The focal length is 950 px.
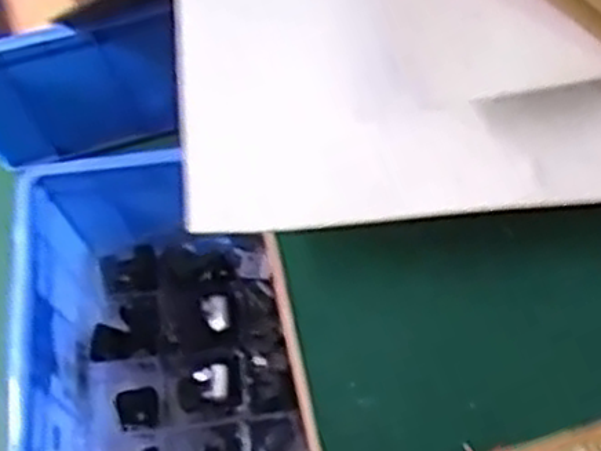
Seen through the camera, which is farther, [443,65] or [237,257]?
[237,257]

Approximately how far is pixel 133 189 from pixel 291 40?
1.495 ft

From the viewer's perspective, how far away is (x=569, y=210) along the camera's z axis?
520 millimetres

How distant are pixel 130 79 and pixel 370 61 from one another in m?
0.58

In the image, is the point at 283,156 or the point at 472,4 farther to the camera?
the point at 283,156

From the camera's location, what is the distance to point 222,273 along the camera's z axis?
122.4 cm

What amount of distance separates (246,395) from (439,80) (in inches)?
24.16

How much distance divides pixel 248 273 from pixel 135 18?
34.2 cm

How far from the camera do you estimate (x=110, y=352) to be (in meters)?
1.18

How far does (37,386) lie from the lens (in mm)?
1034

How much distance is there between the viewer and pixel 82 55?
48.66 inches

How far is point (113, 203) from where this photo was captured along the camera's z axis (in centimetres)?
118.4

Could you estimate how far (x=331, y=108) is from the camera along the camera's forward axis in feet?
2.60

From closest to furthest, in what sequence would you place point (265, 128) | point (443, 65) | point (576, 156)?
point (576, 156) → point (443, 65) → point (265, 128)

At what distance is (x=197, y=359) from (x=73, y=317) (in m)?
0.15

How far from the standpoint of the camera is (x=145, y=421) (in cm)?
114.8

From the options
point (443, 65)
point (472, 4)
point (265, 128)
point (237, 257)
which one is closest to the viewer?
point (472, 4)

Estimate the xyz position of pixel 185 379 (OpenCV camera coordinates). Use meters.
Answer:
(-0.135, 0.186, 1.174)

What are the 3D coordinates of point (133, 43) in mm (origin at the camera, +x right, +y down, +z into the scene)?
(-203, -226, 1220)

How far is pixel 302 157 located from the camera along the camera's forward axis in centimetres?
86.6

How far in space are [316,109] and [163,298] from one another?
0.48 metres

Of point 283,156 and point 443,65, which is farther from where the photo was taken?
point 283,156

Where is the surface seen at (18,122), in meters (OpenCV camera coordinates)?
(-0.367, -0.137, 1.326)
